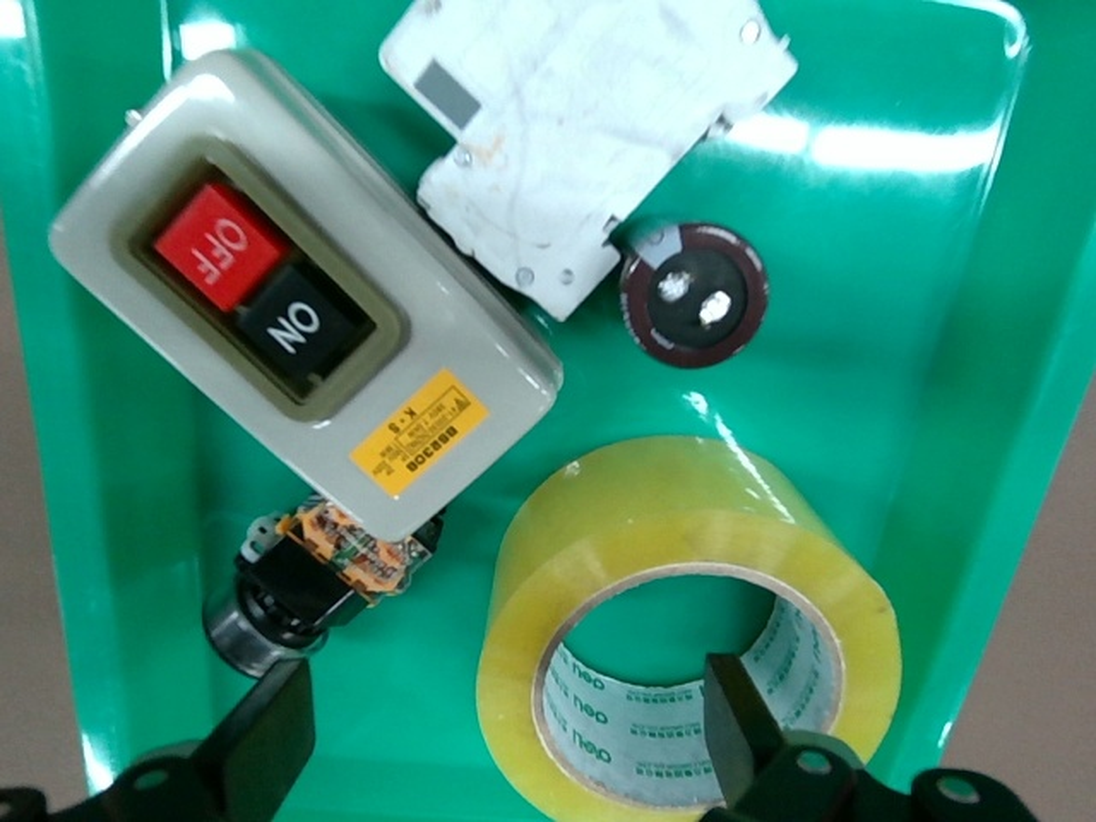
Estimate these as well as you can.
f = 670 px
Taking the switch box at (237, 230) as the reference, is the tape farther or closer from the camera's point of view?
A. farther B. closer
A
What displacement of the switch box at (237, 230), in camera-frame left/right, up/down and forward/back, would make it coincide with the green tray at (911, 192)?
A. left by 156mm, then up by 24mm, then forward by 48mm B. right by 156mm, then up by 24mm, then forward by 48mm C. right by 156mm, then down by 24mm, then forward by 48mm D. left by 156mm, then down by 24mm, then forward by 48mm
B
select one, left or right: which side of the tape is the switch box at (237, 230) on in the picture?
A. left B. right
A
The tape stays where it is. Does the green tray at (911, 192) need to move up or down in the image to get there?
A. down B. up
A
